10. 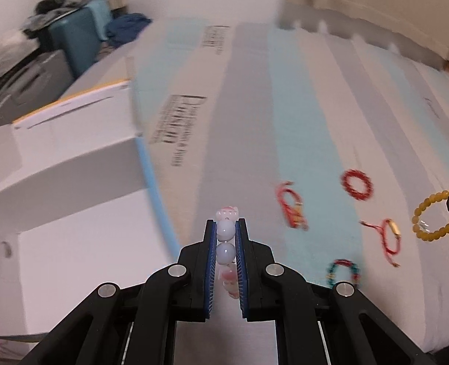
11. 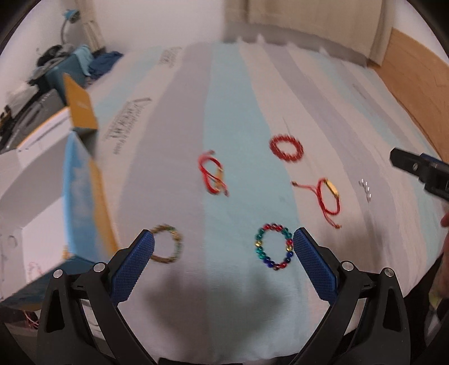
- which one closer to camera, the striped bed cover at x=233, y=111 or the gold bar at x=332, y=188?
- the gold bar
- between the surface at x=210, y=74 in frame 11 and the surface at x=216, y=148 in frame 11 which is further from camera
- the surface at x=210, y=74 in frame 11
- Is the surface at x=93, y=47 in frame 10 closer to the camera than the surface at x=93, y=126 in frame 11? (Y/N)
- N
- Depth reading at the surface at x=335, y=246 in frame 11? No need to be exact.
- 0.22 meters
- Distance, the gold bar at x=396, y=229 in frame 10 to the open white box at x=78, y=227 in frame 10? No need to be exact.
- 0.60 meters
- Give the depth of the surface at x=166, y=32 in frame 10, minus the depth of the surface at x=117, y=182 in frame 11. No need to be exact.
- 0.58 meters
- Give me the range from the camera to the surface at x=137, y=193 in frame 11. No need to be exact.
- 0.27 meters
